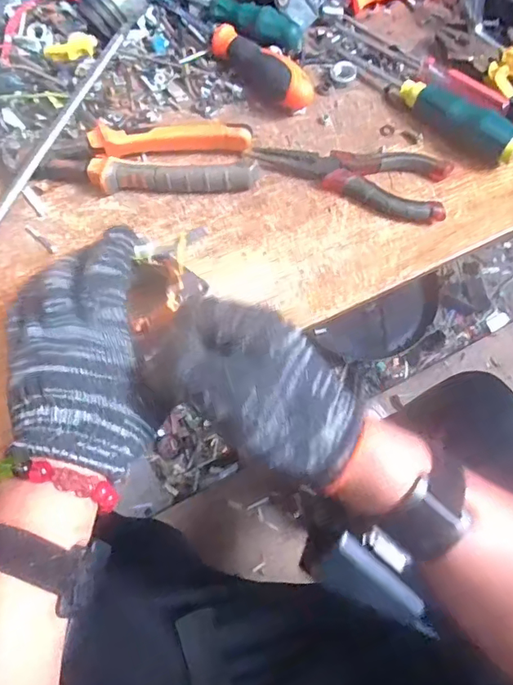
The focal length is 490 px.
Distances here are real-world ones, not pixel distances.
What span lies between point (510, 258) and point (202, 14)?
41.08 inches

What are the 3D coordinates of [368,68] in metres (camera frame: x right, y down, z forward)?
(0.098, -0.242, 0.436)

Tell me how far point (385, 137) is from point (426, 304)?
743mm

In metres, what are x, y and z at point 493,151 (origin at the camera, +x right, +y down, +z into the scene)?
(0.187, -0.150, 0.389)

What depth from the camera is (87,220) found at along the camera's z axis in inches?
15.44

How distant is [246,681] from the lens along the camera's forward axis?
384 mm

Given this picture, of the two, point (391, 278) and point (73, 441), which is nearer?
point (73, 441)

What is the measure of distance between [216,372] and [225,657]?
0.27m

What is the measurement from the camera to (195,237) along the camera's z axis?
0.39 meters

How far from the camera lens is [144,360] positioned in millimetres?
318

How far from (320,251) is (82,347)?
0.631ft

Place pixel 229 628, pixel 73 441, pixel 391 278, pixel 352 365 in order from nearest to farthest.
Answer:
pixel 73 441, pixel 391 278, pixel 229 628, pixel 352 365

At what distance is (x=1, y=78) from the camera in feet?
1.39

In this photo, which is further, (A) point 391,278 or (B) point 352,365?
(B) point 352,365

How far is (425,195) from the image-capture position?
395 millimetres

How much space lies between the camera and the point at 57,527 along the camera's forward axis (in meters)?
0.27

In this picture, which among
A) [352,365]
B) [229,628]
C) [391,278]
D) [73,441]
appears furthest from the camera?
[352,365]

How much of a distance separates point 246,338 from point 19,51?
36.5cm

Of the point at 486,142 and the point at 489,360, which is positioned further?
the point at 489,360

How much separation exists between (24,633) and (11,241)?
27.5cm

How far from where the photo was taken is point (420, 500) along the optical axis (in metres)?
0.26

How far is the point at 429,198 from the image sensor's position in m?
0.39

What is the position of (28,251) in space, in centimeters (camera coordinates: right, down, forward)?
(-17.7, -7.1, 38.4)
